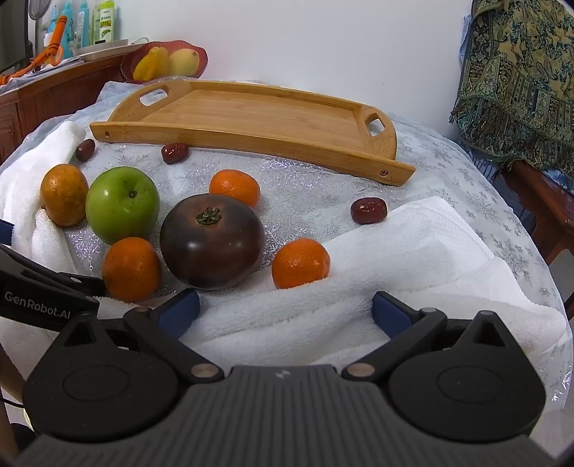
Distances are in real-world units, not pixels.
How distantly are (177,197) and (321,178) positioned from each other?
13.2cm

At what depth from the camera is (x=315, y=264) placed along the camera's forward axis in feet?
0.48

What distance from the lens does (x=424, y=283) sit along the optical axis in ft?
0.54

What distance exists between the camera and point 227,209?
0.16 meters

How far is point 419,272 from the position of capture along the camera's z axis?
0.17 metres

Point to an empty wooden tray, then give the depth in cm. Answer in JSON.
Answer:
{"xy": [250, 140], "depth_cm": 24.9}

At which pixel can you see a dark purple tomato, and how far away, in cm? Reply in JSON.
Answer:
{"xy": [212, 240], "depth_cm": 14.0}

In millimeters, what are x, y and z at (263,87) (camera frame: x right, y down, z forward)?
(-38, -257, 435)

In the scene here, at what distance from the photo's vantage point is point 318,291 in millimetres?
138

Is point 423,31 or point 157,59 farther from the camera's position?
point 423,31

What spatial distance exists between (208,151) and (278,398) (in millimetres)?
255

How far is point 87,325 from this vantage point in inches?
2.64

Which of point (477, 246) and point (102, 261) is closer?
point (102, 261)

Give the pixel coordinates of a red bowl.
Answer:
[201,54]

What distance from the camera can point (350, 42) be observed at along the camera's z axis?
1.948 ft

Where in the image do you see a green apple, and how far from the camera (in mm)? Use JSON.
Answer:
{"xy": [122, 203], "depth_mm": 149}

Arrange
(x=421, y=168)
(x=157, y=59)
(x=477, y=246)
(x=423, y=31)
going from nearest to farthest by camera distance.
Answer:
(x=477, y=246), (x=421, y=168), (x=157, y=59), (x=423, y=31)

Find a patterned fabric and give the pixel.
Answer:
(520, 83)

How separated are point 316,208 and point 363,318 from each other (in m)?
0.11

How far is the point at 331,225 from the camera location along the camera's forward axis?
0.21 metres

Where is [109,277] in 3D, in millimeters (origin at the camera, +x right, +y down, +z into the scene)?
(-106, 29, 135)

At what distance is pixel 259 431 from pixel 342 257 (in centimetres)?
15.1
